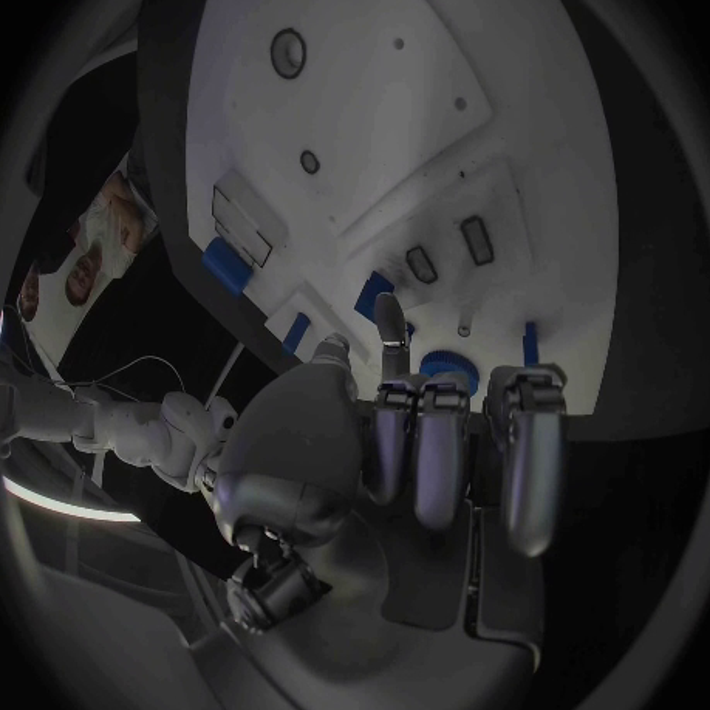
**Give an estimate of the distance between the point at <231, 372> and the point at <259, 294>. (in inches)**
51.0

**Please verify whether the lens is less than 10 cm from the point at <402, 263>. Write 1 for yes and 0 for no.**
0

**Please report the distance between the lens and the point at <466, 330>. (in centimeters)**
13.8

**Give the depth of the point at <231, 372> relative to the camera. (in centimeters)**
134.5

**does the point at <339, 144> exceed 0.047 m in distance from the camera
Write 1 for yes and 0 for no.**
1

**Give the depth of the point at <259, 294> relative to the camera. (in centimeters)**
28.6

